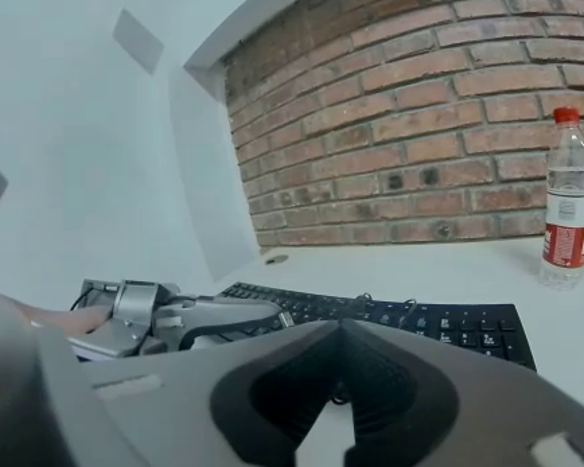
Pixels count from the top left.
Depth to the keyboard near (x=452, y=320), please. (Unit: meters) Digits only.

0.163

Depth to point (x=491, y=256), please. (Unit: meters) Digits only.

0.259

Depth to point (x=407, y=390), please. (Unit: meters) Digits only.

0.054

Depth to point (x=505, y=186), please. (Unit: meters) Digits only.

0.260

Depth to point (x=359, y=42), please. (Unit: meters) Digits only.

0.358

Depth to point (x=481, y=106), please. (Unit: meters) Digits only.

0.247

